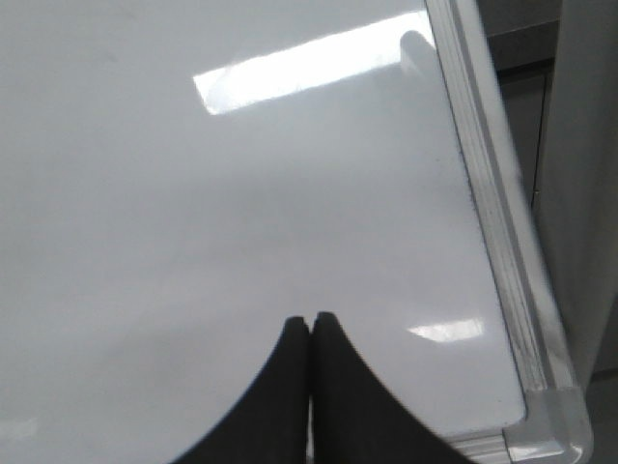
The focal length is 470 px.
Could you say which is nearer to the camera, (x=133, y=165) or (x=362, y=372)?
(x=362, y=372)

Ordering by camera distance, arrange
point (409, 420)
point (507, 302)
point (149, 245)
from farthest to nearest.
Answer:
point (149, 245)
point (507, 302)
point (409, 420)

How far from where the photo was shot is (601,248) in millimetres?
161

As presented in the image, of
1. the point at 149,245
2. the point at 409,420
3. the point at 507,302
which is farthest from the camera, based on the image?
the point at 149,245

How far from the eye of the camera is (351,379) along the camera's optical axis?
0.274ft

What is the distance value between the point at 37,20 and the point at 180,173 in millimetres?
105

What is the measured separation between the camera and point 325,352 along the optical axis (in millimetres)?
93

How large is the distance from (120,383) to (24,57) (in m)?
0.160

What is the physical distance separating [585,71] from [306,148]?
0.109 metres

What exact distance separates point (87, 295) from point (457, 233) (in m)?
0.164

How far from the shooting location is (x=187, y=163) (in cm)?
21.6

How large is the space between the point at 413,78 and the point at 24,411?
22.5cm

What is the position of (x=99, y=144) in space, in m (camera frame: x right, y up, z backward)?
(-0.099, 0.036, -0.221)

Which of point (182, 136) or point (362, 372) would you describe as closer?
point (362, 372)

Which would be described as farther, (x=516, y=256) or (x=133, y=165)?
(x=133, y=165)

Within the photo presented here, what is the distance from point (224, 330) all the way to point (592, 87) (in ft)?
0.530

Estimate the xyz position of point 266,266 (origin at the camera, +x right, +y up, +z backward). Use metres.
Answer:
(-0.020, -0.019, -0.206)

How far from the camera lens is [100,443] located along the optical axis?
0.202 m

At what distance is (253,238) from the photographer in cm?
20.8

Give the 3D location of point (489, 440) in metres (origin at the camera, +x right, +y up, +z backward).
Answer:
(0.067, -0.083, -0.182)

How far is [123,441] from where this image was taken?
201 mm

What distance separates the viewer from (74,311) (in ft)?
0.695

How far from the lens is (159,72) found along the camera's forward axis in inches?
8.74
